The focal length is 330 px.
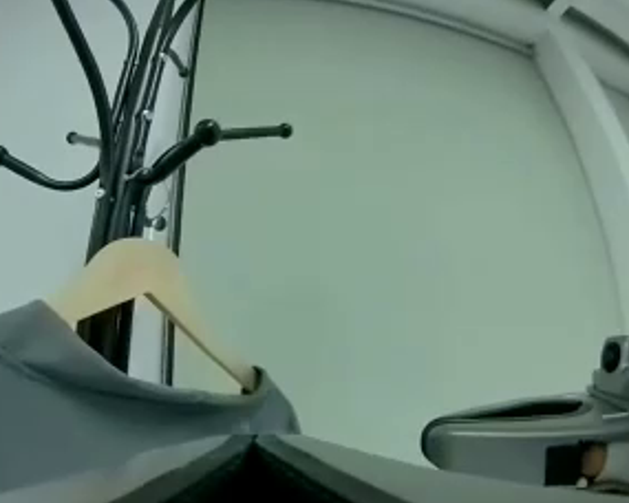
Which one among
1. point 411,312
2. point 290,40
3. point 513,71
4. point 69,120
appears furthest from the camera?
point 513,71

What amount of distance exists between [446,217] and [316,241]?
1.395 ft

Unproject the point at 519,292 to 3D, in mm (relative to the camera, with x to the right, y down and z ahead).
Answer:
(644, 119, 987)

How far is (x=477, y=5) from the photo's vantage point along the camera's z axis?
1.326 metres

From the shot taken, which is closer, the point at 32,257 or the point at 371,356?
the point at 32,257

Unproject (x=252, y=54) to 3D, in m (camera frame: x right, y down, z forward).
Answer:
(-0.188, -0.672, 1.028)

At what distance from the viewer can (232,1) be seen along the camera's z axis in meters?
1.109

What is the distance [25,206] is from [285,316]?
63.7cm

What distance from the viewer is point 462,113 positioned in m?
1.187

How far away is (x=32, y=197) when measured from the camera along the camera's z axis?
54.4 cm

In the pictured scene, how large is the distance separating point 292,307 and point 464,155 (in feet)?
2.630

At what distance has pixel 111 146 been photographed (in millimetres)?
285

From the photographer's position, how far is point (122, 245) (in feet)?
0.713

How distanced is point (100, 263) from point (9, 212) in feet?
1.933

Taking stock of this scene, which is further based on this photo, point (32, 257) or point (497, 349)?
point (497, 349)

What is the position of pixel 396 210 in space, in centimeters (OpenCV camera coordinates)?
(23.3, -11.7, 95.5)

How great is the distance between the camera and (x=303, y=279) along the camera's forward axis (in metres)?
0.816

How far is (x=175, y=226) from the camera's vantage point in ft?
2.503

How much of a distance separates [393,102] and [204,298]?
89.8cm

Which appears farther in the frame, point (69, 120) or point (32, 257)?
point (69, 120)

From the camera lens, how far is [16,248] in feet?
1.652

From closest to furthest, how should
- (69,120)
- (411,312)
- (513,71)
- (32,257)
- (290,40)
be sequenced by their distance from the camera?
(32,257)
(69,120)
(411,312)
(290,40)
(513,71)

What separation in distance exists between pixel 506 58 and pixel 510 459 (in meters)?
1.878
